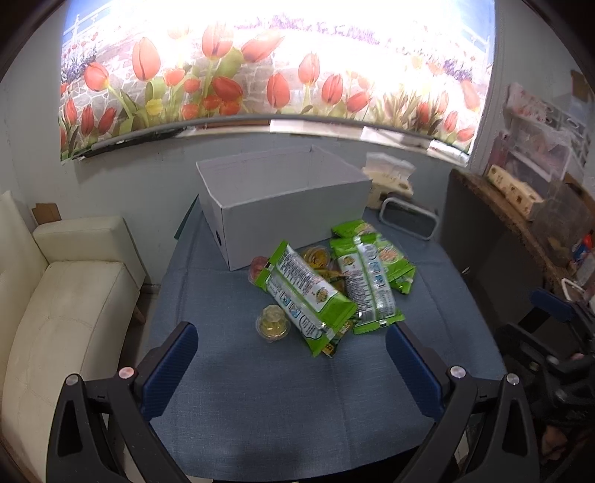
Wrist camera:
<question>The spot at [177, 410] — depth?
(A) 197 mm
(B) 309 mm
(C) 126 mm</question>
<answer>(A) 197 mm</answer>
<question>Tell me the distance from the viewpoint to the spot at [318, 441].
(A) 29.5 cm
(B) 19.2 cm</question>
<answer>(B) 19.2 cm</answer>
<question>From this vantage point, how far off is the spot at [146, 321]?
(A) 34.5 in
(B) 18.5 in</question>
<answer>(A) 34.5 in</answer>
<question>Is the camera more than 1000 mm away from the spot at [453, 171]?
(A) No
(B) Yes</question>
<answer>(A) No</answer>
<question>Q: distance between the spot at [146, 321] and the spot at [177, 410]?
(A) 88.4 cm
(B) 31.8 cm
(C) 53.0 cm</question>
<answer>(A) 88.4 cm</answer>
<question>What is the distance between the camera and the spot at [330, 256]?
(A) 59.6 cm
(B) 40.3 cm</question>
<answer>(B) 40.3 cm</answer>
